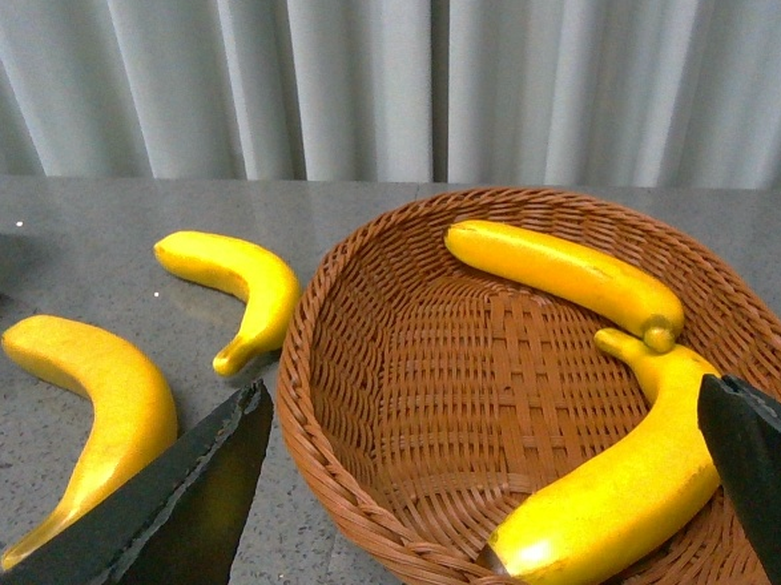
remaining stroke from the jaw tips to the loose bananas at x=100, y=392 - 5 inches
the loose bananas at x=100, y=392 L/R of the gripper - left
